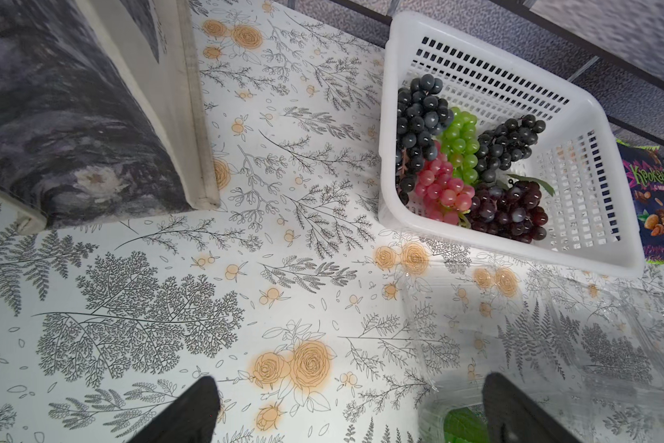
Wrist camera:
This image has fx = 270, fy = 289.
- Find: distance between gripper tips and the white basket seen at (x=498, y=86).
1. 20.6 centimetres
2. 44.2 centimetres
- 2.
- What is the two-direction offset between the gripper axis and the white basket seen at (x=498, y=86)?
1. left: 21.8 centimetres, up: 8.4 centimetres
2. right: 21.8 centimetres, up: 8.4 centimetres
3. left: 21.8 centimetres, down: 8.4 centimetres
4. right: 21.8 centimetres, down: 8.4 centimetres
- 2.
